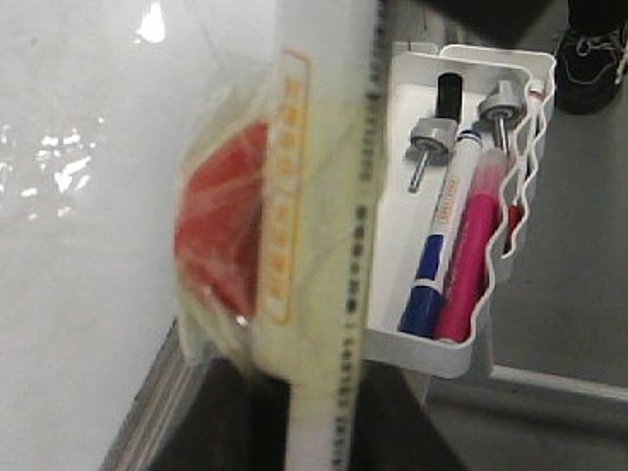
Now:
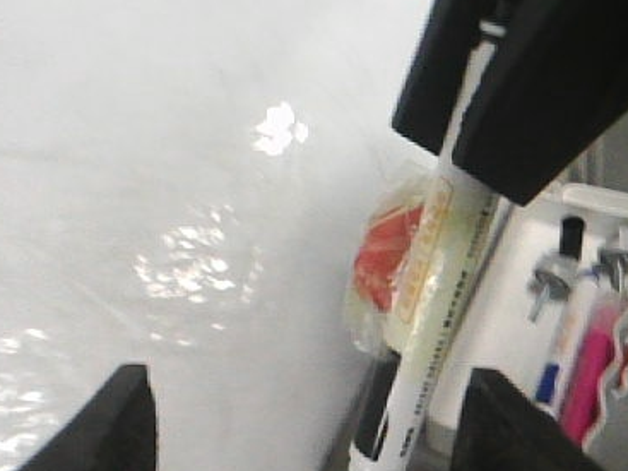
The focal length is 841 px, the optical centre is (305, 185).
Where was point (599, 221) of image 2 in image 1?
[478, 76]
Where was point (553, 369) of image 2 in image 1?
[437, 239]
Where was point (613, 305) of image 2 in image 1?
[497, 165]
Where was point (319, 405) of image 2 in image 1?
[132, 325]
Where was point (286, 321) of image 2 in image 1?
[79, 224]
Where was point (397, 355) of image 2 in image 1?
moved
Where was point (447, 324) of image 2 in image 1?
moved
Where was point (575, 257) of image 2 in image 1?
[455, 118]
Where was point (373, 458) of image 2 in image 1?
moved
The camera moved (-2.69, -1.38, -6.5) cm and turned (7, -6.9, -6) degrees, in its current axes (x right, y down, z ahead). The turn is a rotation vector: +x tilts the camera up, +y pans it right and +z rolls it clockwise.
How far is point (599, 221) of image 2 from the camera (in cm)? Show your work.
In image 1: (478, 76)
Lens distortion: small
Without the rotation = (478, 76) rotated by (-7, 6.9, 6) degrees = (591, 202)
Shift in y = 202 − 221 = -19 px
Pixels from centre = 202 − 185 = 17 px
Depth = (focal length × move down − pixels from centre × move ahead) / shift = (841 × (-1.38) − 17 × (-6.5)) / (-19) = (-1160.58 − (-110.5)) / (-19) = -1050.08 / (-19) = 55.3 cm
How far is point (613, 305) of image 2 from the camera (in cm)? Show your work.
In image 1: (497, 165)
Lens distortion: small
Without the rotation = (497, 165) rotated by (-7, 6.9, 6) degrees = (604, 296)
Shift in x = 604 − 613 = -9 px, too small to triangulate
Estimated depth ≈ 50.5 cm
